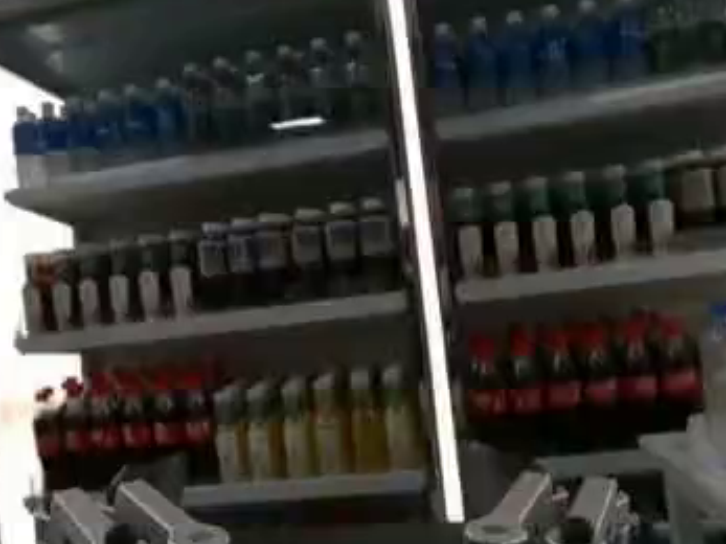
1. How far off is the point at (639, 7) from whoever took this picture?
147.4 cm
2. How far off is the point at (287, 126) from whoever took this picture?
154.9 cm
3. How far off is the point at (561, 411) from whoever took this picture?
136.6 cm
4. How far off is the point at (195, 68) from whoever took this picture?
159.0 cm
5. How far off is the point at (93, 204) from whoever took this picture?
164.6 cm
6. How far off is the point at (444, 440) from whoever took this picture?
124.8 cm
